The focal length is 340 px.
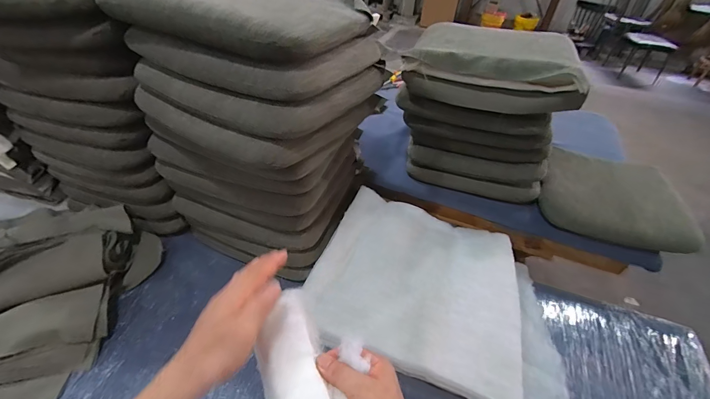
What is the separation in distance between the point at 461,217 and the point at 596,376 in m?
0.559

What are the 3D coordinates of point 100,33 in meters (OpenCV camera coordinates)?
(-0.525, -0.343, 0.701)

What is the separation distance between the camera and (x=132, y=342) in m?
0.844

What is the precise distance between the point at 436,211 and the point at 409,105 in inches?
15.49

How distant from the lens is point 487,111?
0.919 m

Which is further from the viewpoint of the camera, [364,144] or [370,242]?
[364,144]

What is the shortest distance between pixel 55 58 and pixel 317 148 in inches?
25.33

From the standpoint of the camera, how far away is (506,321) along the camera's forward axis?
2.761 ft

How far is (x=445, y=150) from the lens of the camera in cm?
111.7

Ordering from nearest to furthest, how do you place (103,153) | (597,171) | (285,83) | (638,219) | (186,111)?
1. (285,83)
2. (186,111)
3. (103,153)
4. (638,219)
5. (597,171)

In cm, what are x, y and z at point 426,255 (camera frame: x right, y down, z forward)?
(20.4, 16.2, 97.3)

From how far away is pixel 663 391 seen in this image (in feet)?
2.726

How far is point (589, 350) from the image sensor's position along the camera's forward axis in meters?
0.907

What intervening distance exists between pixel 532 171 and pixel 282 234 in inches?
31.25

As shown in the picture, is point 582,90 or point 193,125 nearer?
point 193,125

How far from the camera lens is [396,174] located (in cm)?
120.8

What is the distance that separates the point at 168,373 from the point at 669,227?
1357 mm

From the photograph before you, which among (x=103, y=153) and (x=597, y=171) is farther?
(x=597, y=171)

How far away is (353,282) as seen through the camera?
0.920 m

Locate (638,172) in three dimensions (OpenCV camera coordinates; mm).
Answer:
(1024, -96, 1229)

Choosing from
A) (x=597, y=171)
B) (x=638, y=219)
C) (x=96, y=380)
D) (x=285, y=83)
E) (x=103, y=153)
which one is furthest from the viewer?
(x=597, y=171)

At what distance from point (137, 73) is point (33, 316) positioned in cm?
58.2

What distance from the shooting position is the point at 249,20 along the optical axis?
54.3 centimetres
